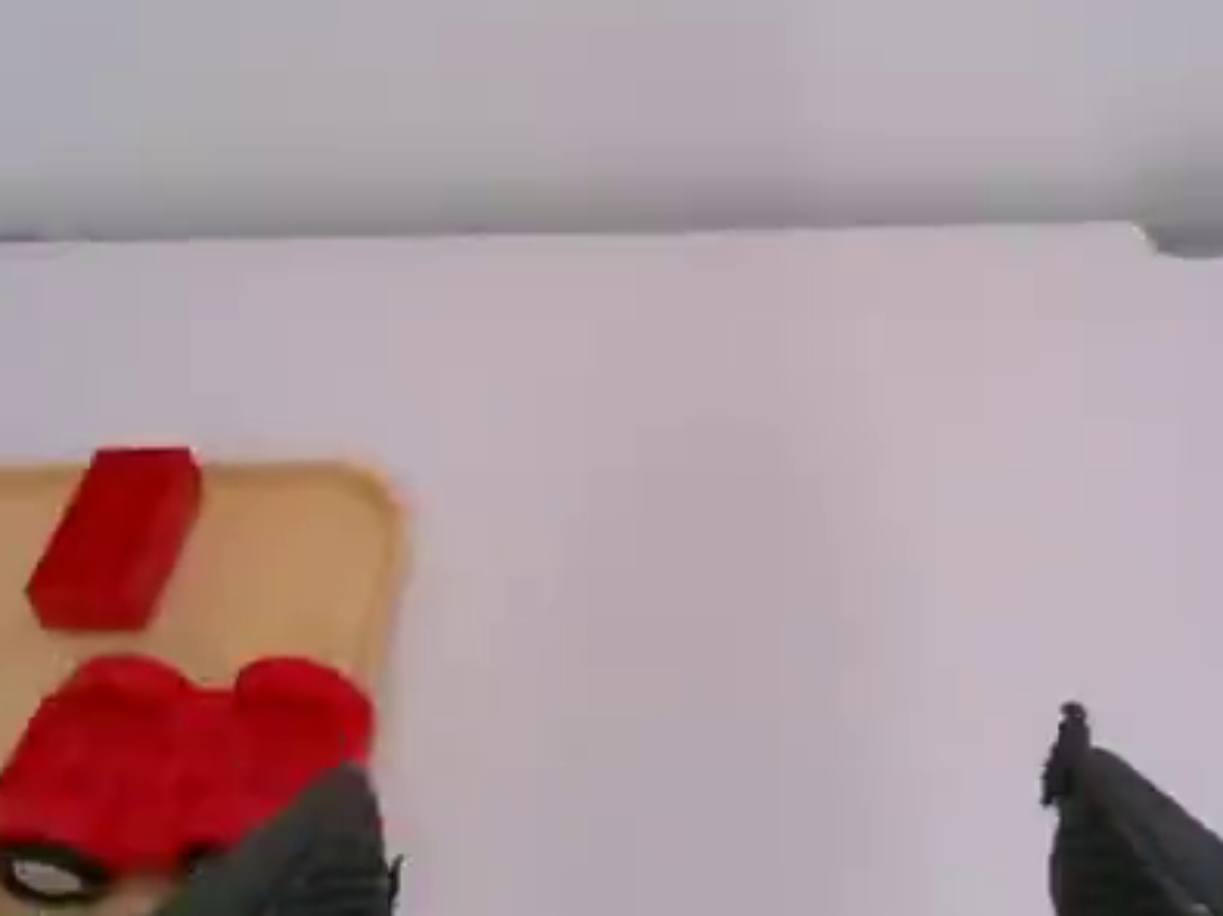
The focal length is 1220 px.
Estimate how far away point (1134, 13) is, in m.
0.531
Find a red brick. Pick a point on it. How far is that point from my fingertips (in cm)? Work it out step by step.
Where the fingertips would meet: at (718, 821), depth: about 9.5 cm
Red brick: at (116, 538), depth: about 38.2 cm
Ahead = object depth - fingertip depth = 38.2 - 9.5 = 28.7 cm
Right of the fingertips: about -18.9 cm
Down from the fingertips: about 1.5 cm
Total distance = sqrt(ahead^2 + right^2 + down^2) = sqrt(28.7^2 + (-18.9)^2 + 1.5^2) = 34.4 cm
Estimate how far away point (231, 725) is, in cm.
32.5
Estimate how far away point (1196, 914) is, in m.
0.068
